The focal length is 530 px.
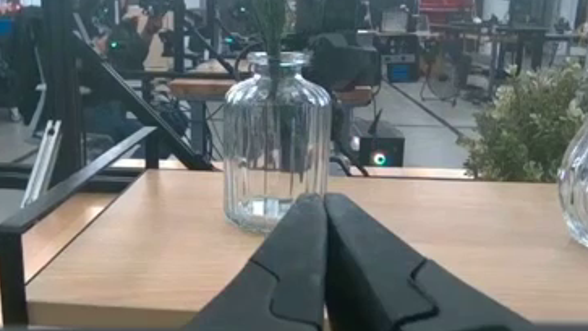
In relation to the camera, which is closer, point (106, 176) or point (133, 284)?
point (133, 284)

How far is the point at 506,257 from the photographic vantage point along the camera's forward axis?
26.6 centimetres

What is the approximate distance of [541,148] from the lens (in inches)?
19.22

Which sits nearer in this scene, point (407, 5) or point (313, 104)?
point (313, 104)

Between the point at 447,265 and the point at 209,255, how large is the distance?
0.115 m

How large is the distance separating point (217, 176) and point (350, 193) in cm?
9.8

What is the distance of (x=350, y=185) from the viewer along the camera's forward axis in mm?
372

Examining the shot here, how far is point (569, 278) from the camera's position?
0.245 m

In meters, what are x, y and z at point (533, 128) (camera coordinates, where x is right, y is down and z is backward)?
(0.224, -0.035, -0.495)

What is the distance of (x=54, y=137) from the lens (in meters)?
0.736

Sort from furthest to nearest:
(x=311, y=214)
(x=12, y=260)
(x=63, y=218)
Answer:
1. (x=63, y=218)
2. (x=12, y=260)
3. (x=311, y=214)

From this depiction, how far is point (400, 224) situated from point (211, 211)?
0.111 meters

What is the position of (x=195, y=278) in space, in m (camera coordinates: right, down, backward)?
(-0.044, 0.050, -0.236)

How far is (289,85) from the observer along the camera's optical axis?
275 mm

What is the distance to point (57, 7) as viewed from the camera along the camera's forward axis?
701mm

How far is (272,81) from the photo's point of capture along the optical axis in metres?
0.275

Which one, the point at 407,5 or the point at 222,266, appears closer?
the point at 222,266

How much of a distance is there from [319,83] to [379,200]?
0.869 feet

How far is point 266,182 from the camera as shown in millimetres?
286

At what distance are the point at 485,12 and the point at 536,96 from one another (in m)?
4.349

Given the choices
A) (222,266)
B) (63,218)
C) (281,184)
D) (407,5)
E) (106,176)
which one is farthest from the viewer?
(407,5)

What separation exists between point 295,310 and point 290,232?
0.024 m

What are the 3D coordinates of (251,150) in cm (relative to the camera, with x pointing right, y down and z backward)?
(-2.3, -0.9, -28.3)
